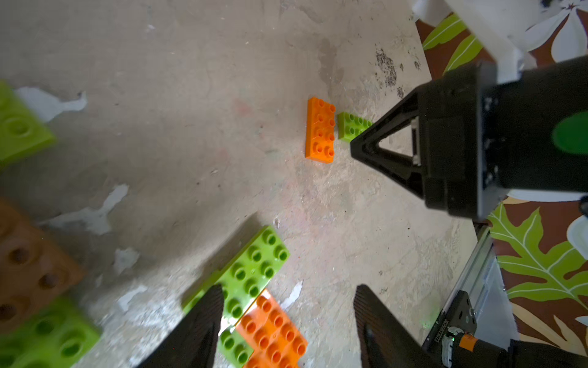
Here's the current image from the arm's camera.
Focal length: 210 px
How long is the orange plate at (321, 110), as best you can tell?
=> About 0.064 m
